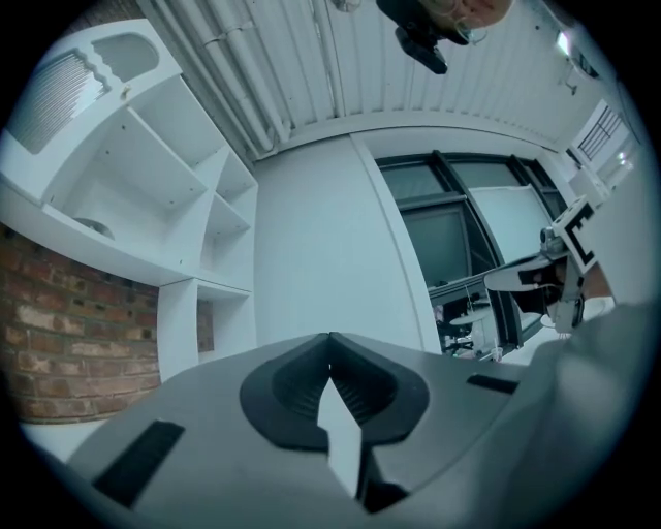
Q: As seen in the photo, which lies farther from the camera: point column 312, row 164 or point column 266, row 317?
A: From the camera's viewpoint, the farther of point column 312, row 164 and point column 266, row 317 is point column 312, row 164.
Q: Checking: how far is point column 408, row 292 from my camera right now, in inches? Roughly is fine.
A: Point column 408, row 292 appears at a camera distance of 31 inches.
Q: Please estimate how far point column 293, row 195 lies from point column 312, row 164. I need it in inches. Roughly is fine.
A: The estimated distance from point column 312, row 164 to point column 293, row 195 is 14 inches.
